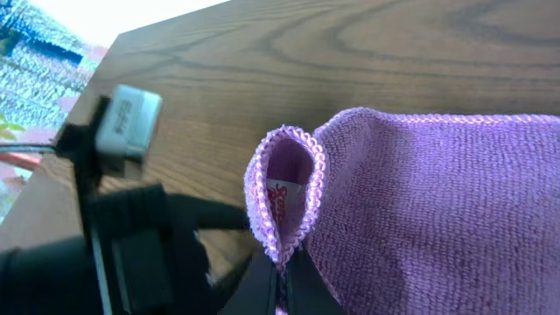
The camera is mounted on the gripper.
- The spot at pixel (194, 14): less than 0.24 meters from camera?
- nope
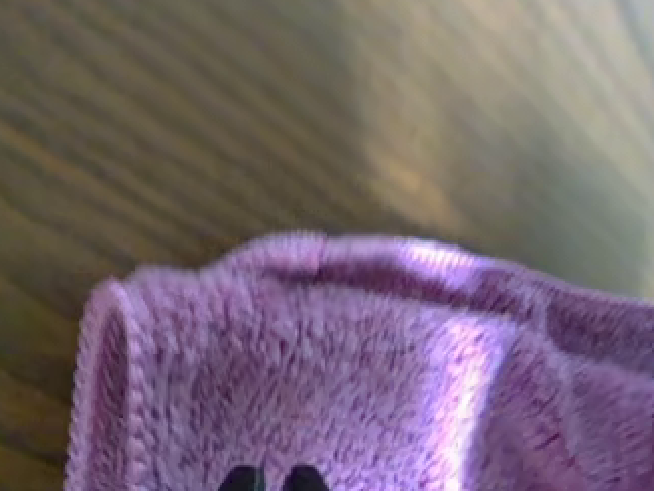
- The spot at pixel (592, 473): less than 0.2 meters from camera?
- yep
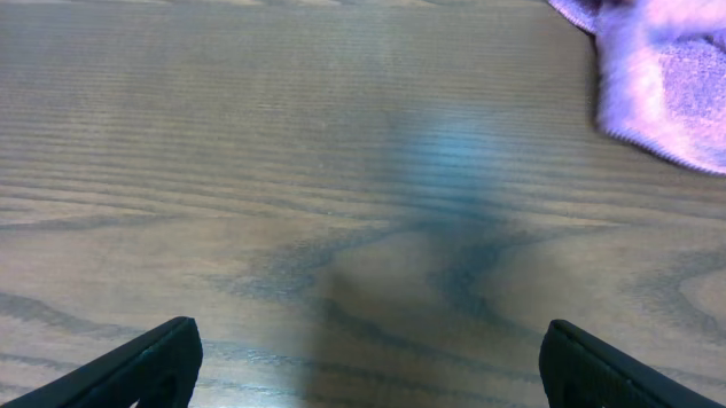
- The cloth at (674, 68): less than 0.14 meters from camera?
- nope
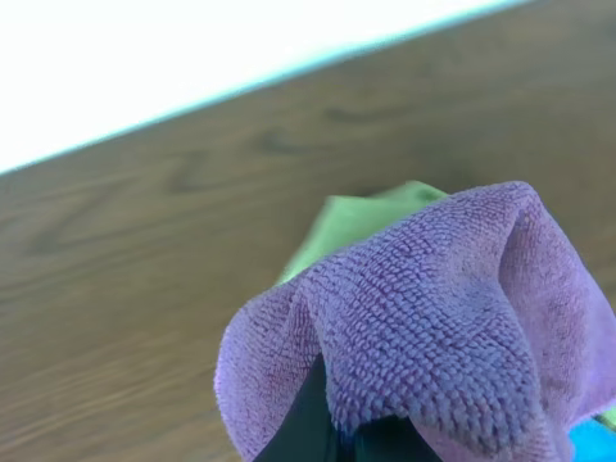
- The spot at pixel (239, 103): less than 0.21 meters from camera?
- nope
